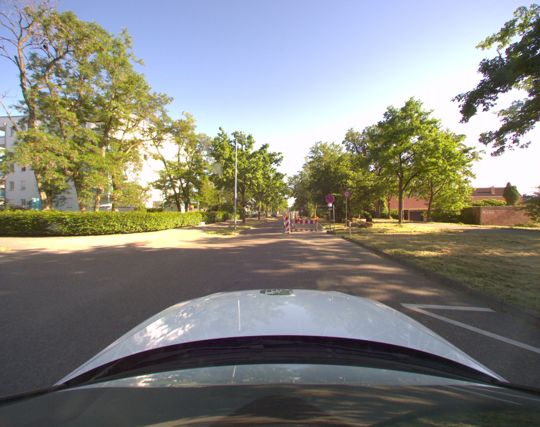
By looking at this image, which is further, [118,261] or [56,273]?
[118,261]

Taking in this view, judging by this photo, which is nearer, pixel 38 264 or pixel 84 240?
pixel 38 264

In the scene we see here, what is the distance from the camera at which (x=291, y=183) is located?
173ft

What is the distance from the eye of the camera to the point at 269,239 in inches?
477

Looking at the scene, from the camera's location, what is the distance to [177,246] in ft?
33.7

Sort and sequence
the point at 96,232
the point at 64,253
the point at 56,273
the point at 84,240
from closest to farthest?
the point at 56,273 → the point at 64,253 → the point at 84,240 → the point at 96,232

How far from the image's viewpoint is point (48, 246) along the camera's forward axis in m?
10.1

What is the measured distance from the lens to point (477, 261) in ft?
17.6

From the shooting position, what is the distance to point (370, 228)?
16.6 metres

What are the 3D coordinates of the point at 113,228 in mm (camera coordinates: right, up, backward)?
(-10892, -1102, -13722)

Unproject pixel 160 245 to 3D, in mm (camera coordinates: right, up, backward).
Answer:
(-5953, -1716, -10601)

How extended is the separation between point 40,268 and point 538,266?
43.3 feet

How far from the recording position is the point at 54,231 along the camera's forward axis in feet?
42.1

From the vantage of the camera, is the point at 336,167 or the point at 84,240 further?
the point at 336,167

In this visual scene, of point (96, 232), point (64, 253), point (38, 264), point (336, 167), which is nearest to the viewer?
point (38, 264)

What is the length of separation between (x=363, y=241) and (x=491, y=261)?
442 cm

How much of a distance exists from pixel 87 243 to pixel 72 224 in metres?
3.37

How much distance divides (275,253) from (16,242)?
14.7 m

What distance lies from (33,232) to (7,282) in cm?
1258

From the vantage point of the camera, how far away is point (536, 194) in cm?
1498

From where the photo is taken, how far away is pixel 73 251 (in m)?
9.15

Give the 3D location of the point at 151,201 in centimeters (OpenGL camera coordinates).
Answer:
(-2210, 183, -3646)

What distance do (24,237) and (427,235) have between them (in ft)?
82.1
